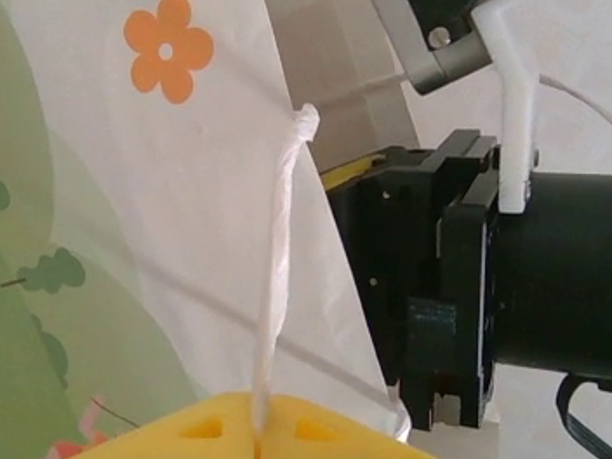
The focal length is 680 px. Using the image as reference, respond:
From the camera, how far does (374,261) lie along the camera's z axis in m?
0.191

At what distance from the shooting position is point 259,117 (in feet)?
0.490

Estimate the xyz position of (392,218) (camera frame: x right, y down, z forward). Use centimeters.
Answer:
(2.3, -0.3, 18.7)

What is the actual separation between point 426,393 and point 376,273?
0.035 metres

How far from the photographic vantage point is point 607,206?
179 mm

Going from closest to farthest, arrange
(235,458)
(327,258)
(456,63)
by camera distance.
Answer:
(235,458) < (327,258) < (456,63)

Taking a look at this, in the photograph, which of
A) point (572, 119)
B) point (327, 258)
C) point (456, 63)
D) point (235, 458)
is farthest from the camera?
point (572, 119)

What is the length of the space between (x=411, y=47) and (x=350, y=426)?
12.2cm

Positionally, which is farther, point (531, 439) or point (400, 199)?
point (531, 439)

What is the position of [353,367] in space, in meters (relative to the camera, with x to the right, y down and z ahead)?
(0.011, 0.032, 0.161)

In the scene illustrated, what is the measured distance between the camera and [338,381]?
16.2 cm

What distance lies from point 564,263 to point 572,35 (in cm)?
43.5

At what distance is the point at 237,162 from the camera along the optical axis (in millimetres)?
154

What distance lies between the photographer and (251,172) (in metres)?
0.154

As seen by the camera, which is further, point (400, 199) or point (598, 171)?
point (598, 171)

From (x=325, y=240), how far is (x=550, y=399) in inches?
21.40

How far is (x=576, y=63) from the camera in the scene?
1.824 feet

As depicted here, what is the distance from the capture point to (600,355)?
178 millimetres

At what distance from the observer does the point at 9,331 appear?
193 millimetres

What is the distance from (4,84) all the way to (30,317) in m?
0.065

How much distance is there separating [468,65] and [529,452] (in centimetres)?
56.2

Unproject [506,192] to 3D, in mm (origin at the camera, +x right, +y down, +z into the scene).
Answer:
(51, -10, 180)
